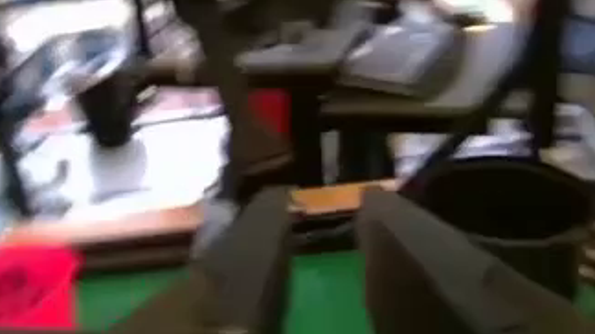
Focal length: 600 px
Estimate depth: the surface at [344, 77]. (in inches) 43.3 in.
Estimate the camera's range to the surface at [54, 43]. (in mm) 3204 mm.
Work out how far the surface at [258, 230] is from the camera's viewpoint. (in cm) 8.8 cm.
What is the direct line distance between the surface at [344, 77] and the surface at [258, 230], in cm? 103.2 cm.
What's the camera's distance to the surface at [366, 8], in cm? 45.6 cm.
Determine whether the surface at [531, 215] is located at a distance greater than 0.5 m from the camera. Yes.
